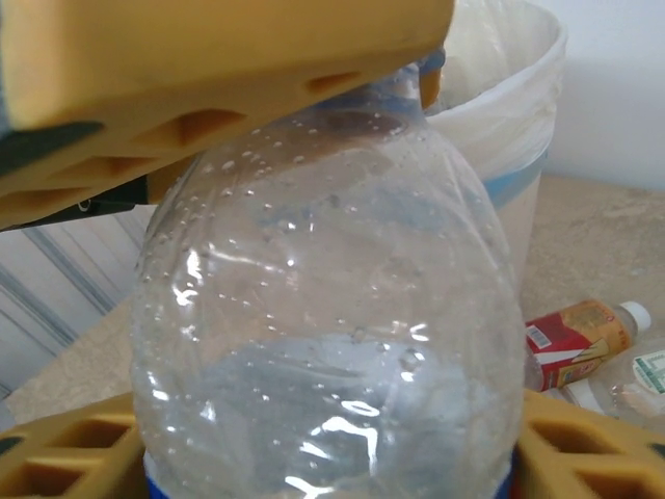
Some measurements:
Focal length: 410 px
Laying a cloth over one half of the frame, left or right, which half leaves the bottle located at (576, 338) uncovered?
Answer: left
If I flick the bottle located at (576, 338) sideways toward whichever left-or-right border of the image is closest, does it go right or left?
Answer: right
